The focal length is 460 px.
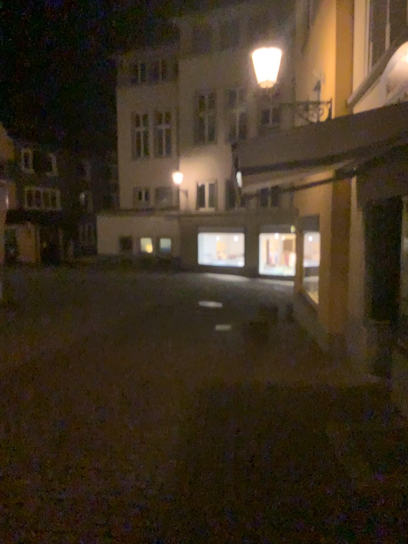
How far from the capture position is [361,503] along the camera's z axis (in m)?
2.80

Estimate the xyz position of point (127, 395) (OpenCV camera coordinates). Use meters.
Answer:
(-0.77, 1.31, 4.66)

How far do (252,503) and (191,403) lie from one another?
182 cm

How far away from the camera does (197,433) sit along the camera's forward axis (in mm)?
3914

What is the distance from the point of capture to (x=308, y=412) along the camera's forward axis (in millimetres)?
4402

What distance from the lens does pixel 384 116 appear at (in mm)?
2963

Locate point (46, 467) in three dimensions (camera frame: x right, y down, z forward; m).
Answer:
(-1.07, 1.38, 3.15)

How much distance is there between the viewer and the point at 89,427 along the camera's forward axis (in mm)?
3854

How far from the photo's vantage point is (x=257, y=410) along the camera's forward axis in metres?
4.52

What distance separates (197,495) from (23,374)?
2.75m

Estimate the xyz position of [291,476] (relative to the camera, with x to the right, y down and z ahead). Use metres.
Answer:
(0.61, 1.46, 3.19)

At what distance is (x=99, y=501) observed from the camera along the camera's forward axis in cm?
281

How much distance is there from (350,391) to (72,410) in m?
2.86

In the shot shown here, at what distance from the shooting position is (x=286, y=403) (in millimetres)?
4652

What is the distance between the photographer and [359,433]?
3859mm
